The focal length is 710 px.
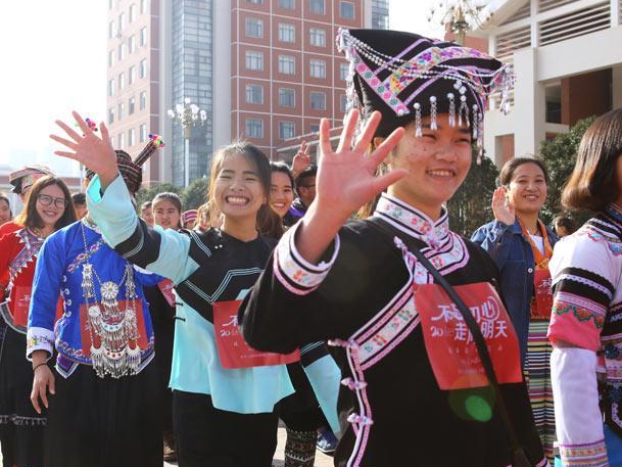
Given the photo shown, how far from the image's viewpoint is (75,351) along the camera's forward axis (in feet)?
11.0

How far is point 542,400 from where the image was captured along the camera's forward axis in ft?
13.5

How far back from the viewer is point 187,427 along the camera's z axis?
9.40 ft

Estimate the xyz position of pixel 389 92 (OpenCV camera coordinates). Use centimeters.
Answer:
(19, -35, 175)

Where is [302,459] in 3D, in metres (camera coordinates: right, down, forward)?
(-0.04, 1.11, 3.49)

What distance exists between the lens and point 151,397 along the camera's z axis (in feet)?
11.4

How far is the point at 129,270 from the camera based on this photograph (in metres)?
3.48

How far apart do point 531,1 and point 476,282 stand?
2320cm

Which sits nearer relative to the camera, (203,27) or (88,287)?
(88,287)

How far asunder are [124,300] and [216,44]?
4930 centimetres

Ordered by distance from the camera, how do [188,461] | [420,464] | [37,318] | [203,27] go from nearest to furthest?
1. [420,464]
2. [188,461]
3. [37,318]
4. [203,27]

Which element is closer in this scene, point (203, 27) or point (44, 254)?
point (44, 254)

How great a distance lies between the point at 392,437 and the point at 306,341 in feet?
1.05

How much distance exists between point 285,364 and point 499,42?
76.1 ft

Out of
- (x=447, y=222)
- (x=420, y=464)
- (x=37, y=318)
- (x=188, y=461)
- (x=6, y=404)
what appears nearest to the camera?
(x=420, y=464)

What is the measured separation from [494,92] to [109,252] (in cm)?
212

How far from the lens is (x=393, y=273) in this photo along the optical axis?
1658 millimetres

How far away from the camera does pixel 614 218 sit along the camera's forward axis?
2.26m

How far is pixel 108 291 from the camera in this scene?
11.2 feet

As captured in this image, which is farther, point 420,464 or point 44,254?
point 44,254

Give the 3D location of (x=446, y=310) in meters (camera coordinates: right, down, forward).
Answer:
(0.32, 0.18, 1.66)

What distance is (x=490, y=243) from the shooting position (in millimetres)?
4348

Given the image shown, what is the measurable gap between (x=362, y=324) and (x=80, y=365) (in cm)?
215
